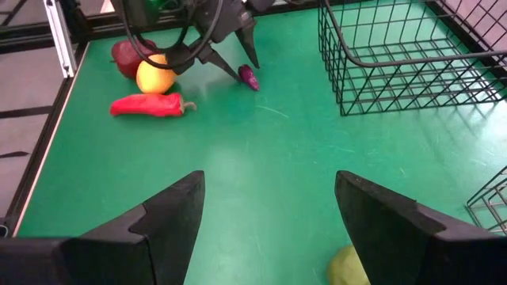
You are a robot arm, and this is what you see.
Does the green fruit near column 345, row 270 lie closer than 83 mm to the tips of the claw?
no

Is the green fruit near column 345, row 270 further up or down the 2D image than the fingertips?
down

